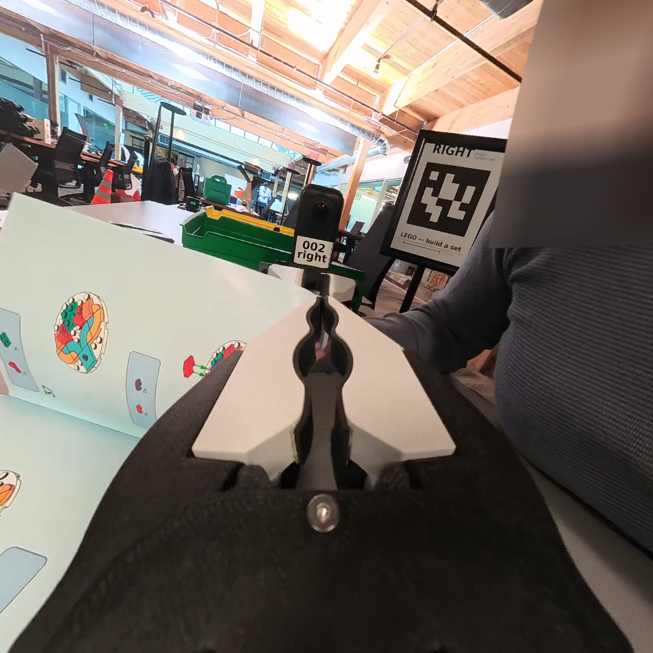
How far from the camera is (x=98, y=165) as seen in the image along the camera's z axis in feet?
13.545

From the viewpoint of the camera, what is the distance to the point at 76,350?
15.6 centimetres

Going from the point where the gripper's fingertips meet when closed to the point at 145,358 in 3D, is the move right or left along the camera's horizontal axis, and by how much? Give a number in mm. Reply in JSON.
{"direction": "left", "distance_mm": 102}

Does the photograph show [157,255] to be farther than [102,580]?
Yes

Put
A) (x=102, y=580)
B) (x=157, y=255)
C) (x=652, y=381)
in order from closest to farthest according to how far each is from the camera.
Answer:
(x=102, y=580) → (x=157, y=255) → (x=652, y=381)

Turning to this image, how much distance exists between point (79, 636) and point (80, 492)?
0.134 meters

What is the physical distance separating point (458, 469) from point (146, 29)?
21.324 feet

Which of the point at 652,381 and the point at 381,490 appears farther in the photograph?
the point at 652,381

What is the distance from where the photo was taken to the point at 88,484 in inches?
5.43

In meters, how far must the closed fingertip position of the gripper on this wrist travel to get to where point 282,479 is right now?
0.119

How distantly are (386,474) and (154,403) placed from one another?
0.150 meters

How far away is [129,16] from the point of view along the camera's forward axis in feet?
12.739

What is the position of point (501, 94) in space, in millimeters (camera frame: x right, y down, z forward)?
(2687, -3571, 4214)

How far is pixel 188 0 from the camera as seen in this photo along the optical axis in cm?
420.0

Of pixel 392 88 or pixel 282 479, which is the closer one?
pixel 282 479

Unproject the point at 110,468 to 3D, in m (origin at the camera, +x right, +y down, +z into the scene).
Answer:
(-0.116, 0.076, 0.148)

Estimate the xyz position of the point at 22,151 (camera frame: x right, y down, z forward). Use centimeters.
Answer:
(-333.9, -192.4, 300.7)

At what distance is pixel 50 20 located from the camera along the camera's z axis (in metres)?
4.010

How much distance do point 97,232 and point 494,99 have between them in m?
6.103

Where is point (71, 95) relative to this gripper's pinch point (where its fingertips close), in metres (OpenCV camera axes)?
(-4.540, -4.100, 4.727)

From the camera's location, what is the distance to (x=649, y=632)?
0.155m

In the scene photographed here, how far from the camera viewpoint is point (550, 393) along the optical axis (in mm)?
229

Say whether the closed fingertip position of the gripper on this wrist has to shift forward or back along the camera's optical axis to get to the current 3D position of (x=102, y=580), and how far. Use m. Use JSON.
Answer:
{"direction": "back", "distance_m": 0.109}

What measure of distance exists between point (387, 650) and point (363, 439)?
1.39 inches

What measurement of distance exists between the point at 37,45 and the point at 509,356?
307.31 inches

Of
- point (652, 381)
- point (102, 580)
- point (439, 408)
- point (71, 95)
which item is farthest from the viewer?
point (71, 95)

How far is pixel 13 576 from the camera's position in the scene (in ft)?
0.340
